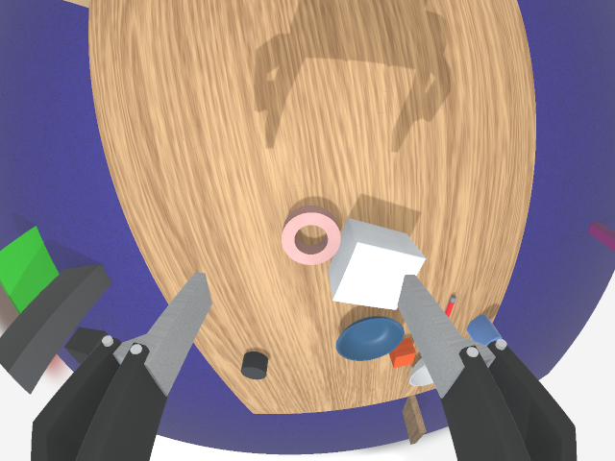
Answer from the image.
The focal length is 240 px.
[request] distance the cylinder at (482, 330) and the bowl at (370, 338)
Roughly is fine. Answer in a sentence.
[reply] A straight line from the cylinder at (482, 330) to the bowl at (370, 338) would be 19 centimetres long.
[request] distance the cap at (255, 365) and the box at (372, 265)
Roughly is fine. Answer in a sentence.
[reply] A straight line from the cap at (255, 365) to the box at (372, 265) would be 24 centimetres long.
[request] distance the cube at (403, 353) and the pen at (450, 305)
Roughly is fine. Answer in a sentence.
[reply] A straight line from the cube at (403, 353) to the pen at (450, 305) would be 10 centimetres long.
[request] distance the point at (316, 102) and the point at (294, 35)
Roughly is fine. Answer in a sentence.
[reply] A straight line from the point at (316, 102) to the point at (294, 35) would be 7 centimetres long.
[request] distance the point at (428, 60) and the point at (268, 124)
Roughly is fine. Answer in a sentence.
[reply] A straight line from the point at (428, 60) to the point at (268, 124) would be 17 centimetres long.
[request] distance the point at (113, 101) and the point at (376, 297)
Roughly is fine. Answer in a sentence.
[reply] A straight line from the point at (113, 101) to the point at (376, 297) would be 35 centimetres long.
